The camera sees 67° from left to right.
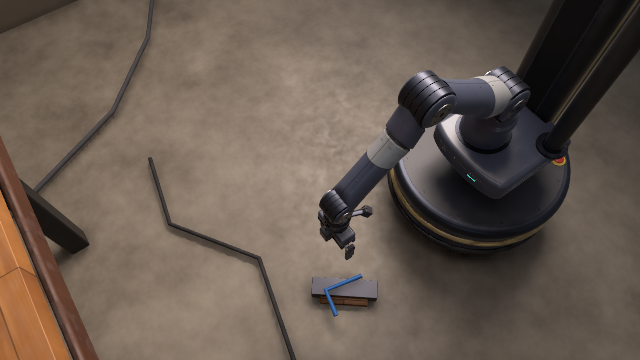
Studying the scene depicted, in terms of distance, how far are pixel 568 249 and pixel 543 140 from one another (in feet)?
1.762

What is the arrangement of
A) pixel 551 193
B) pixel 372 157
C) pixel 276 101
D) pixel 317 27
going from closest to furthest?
pixel 372 157 → pixel 551 193 → pixel 276 101 → pixel 317 27

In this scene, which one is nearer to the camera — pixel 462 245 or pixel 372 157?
pixel 372 157

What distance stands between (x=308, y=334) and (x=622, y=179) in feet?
4.305

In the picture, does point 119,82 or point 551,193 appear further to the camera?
point 119,82

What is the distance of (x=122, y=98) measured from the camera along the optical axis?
206.0 cm

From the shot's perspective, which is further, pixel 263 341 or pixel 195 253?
pixel 195 253

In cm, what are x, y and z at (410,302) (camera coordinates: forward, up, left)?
(162.0, -41.3, -30.5)

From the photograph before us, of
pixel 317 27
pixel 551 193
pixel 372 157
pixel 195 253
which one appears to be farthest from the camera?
pixel 317 27

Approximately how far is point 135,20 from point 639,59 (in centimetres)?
228.8

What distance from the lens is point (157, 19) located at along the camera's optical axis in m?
2.279

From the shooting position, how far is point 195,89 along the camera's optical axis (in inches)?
81.65

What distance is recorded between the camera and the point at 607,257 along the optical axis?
167.9 cm

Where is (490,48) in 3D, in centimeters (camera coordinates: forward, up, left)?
(214.6, 58.7, -76.1)

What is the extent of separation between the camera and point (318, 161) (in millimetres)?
1889

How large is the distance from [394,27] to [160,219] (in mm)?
1338

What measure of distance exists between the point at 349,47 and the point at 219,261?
1114 mm

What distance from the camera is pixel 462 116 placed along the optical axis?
1.395 meters

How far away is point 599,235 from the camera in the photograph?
1.718 metres

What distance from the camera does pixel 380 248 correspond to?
1713 mm

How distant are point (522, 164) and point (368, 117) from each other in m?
0.757

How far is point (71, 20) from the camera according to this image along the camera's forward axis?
228.9 cm

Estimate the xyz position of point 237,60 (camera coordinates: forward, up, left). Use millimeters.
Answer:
(2146, 534, 369)
